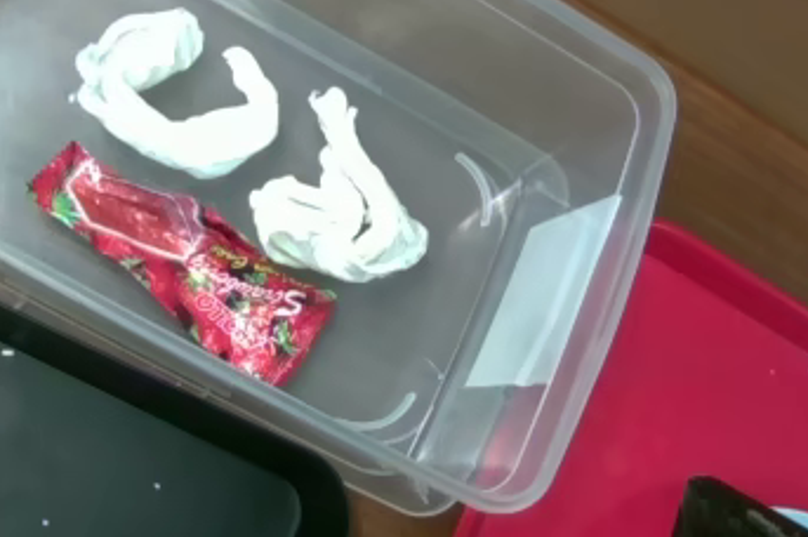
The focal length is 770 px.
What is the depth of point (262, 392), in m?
0.26
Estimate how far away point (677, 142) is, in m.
0.42
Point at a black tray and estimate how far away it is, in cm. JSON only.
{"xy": [151, 519], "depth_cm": 30.6}
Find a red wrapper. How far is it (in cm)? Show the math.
Location: (246, 307)
Edges: (48, 166), (306, 348)
Span in the image = √((306 - 48)² + (348 - 166)²) = 316 px
Physical span ≈ 13.3 cm
Depth = focal length · physical span / span in the image = 770 · 13.3 / 316 = 32.4 cm
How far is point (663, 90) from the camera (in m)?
0.29
